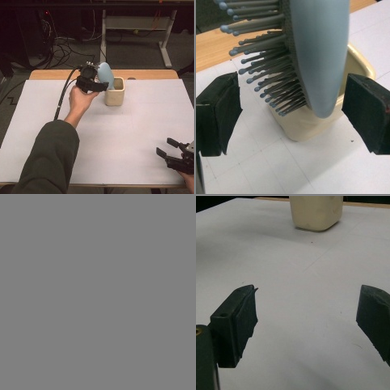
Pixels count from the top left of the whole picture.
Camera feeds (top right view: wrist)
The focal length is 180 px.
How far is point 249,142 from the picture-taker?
22.3cm

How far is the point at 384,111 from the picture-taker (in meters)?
0.08

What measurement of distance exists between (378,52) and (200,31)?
1.22 m

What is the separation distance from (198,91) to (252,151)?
117 mm

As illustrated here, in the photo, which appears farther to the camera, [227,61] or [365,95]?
[227,61]

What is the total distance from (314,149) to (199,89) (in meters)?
0.18

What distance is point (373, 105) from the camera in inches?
3.36

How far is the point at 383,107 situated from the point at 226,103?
73 mm

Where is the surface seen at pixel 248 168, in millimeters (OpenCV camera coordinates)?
(-54, 86, 208)

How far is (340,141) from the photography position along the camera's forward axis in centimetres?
24.3

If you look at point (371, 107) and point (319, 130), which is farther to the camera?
point (319, 130)

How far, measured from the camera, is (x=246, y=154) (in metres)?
0.22

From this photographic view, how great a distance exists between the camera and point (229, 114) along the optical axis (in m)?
0.09

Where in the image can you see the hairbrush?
[316,52]

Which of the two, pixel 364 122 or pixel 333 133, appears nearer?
pixel 364 122

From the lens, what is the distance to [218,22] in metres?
1.25

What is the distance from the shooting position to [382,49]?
0.34 m

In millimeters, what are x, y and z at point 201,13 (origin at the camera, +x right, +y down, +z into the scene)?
(-685, -625, 1265)
